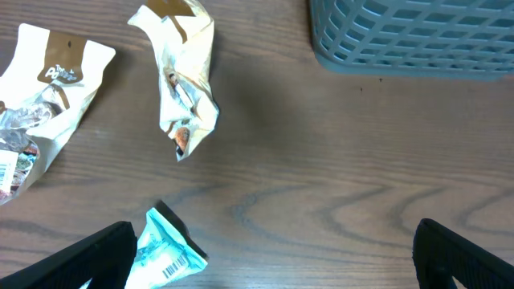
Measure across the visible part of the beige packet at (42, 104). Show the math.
Physical span ≈ 20.2 cm
Endpoints: (7, 200), (69, 34)
Span in pixels = √((69 - 7)² + (200 - 34)²) = 177 px
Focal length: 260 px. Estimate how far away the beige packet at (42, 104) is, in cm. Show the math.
Distance = focal length × physical span / span in pixels = 260 × 20.2 / 177 = 29.7 cm
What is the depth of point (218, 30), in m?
0.381
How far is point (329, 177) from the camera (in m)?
0.341
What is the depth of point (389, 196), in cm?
34.4
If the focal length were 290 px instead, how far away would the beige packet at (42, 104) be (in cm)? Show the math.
Distance = focal length × physical span / span in pixels = 290 × 20.2 / 177 = 33.1 cm
